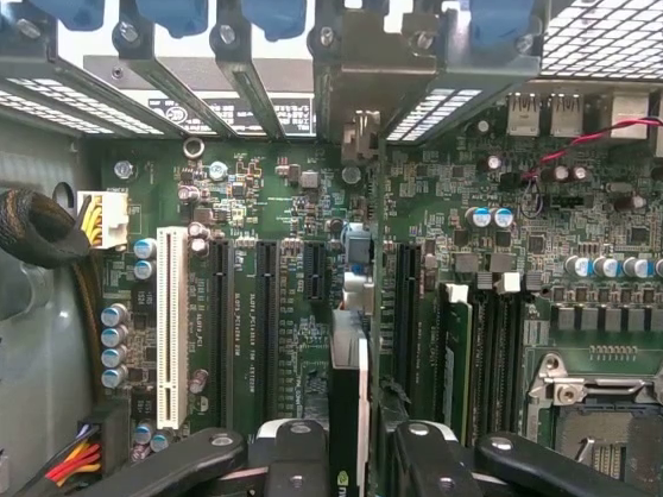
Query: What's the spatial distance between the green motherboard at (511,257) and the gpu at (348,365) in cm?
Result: 10.8 cm.
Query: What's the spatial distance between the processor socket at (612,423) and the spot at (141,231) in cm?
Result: 22.9 cm.
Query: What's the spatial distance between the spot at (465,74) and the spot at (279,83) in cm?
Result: 12.3 cm.
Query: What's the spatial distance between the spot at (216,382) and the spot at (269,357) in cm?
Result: 2.6 cm.
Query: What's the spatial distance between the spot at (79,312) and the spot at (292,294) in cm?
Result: 9.3 cm.
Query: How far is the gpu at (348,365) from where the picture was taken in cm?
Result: 13.5 cm.
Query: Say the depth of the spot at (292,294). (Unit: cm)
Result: 20.9 cm.
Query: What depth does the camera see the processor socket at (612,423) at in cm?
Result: 21.5 cm.
